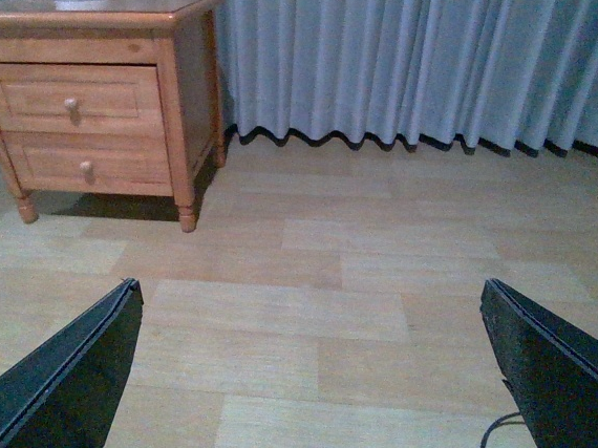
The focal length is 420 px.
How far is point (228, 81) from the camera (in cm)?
122.0
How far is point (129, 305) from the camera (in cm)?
9.3
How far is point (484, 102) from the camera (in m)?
1.164
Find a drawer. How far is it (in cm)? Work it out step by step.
Position in the image: (59, 99)
Edge pixels: (70, 132), (71, 65)
Apparent span = sqrt((71 - 70)^2 + (132 - 65)^2) = 67 px
Physical span ≈ 13.7 cm
Depth = focal length * physical span / apparent span = 420 * 13.7 / 67 = 85.9 cm
